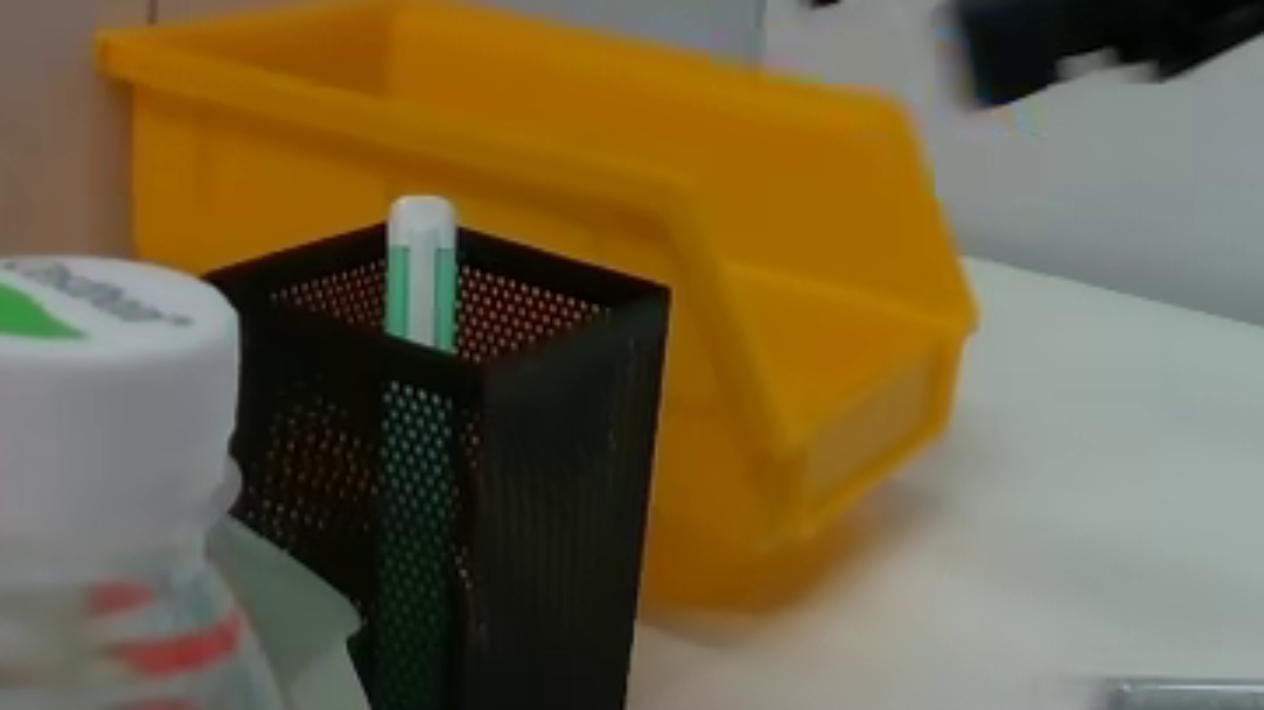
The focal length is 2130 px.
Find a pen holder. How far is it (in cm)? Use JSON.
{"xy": [460, 487], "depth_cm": 40.9}
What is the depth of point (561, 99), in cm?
67.0
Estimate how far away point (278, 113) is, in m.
0.56
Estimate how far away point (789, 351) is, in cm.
64.6
